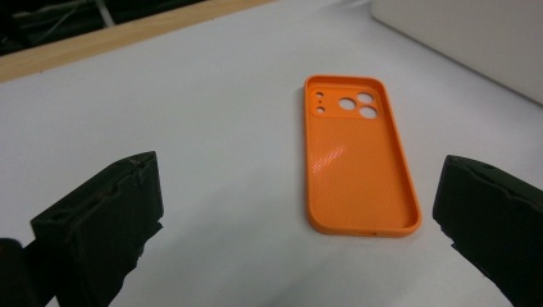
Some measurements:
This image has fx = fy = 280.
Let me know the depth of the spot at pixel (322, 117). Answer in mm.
245 mm.
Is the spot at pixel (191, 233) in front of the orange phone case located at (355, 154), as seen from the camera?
yes
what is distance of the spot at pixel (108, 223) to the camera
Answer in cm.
About 6.4 cm from the camera.
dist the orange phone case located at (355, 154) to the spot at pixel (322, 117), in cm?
The distance is about 4.6 cm.
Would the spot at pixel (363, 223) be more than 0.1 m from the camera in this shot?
yes
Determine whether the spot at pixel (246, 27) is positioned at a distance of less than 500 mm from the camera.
yes
